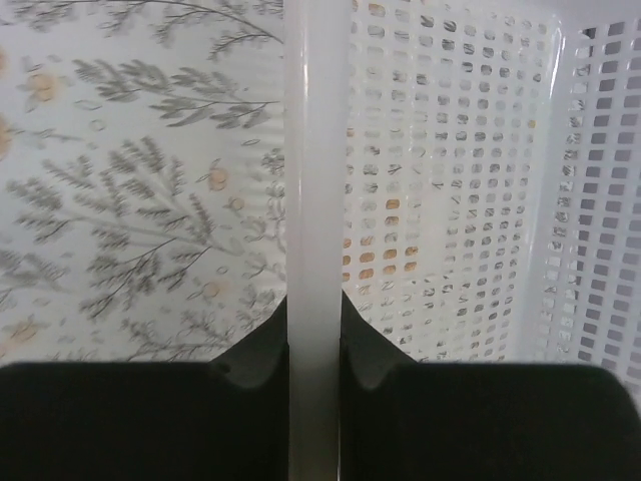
The camera's distance to the spot at (317, 156) comes out to 83 mm.
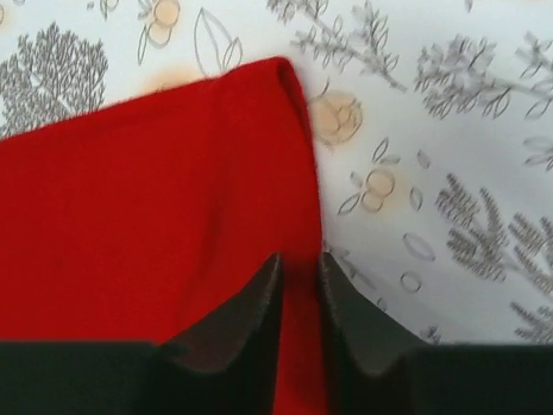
The camera's distance to the spot at (232, 234) comes out to 161 mm.
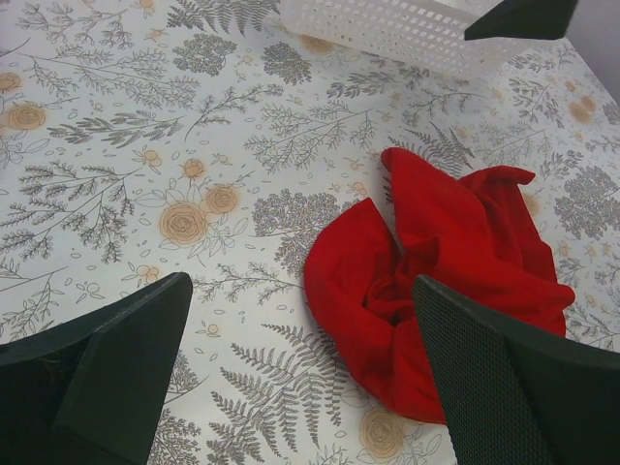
The camera's distance to the spot at (14, 256) comes out to 274 mm.
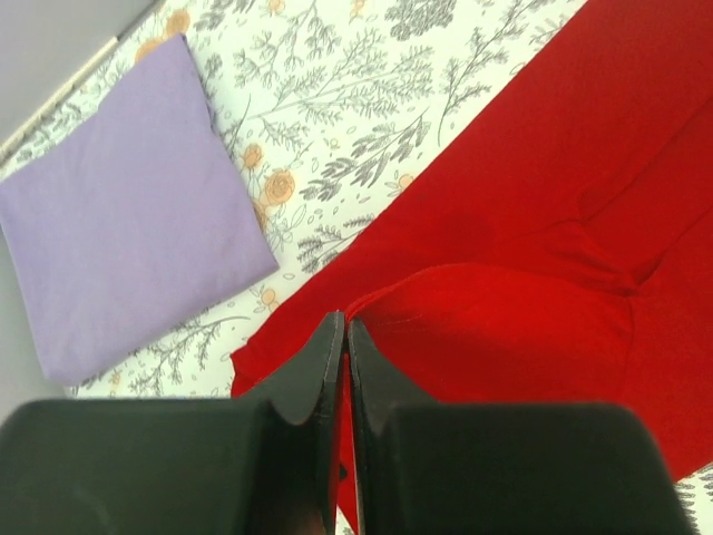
The camera's distance to the spot at (137, 278) comes out to 368 mm.
